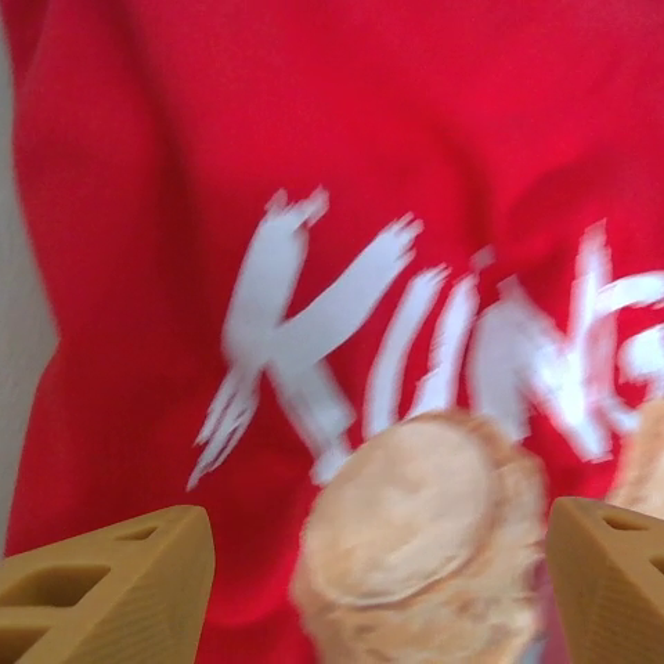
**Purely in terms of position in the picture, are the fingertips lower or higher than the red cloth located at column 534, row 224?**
Lower

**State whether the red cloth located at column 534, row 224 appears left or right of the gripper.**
right

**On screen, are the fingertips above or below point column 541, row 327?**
Below

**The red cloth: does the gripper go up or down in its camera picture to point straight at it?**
up

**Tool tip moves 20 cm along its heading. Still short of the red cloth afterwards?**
No

